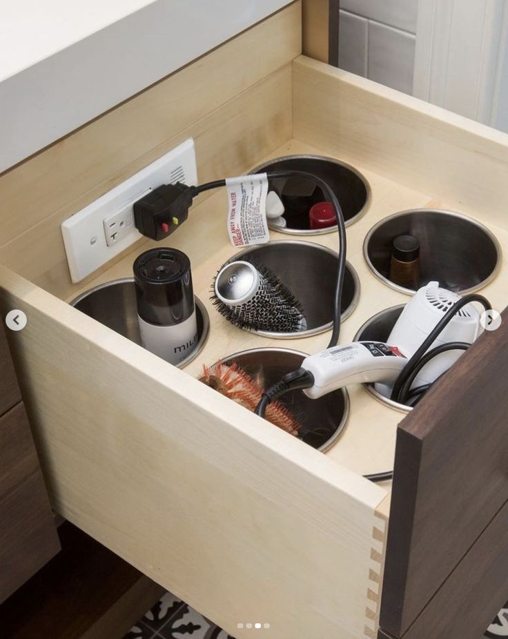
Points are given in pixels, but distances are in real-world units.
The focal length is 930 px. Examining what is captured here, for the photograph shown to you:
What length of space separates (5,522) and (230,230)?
15.5 inches

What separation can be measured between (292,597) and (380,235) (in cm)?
45

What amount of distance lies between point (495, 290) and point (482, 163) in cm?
15

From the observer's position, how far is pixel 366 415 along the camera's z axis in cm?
87

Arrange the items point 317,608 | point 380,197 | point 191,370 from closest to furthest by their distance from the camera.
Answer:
point 317,608 → point 191,370 → point 380,197

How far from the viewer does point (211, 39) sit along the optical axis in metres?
0.91

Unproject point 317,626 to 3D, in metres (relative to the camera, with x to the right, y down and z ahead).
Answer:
(0.05, 0.26, 0.79)

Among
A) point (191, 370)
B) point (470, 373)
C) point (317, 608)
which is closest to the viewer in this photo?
point (470, 373)

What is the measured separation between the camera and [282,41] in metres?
1.10

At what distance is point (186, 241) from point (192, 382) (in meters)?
0.34

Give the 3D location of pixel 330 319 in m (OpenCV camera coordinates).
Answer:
(0.09, 0.00, 1.08)

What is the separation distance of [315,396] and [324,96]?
446 millimetres

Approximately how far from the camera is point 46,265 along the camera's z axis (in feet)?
3.03

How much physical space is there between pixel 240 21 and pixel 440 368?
40cm

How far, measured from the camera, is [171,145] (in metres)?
1.01

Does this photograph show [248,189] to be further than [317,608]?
Yes

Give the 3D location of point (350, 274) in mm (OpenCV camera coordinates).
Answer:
(106, -49, 1016)

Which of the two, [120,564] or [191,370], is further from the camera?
[120,564]

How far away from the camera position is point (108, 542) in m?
0.98

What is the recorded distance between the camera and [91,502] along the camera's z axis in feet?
3.16

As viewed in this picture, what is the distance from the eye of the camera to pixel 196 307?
99 centimetres

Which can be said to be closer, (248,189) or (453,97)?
(248,189)

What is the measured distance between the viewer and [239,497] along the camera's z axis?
0.76 meters
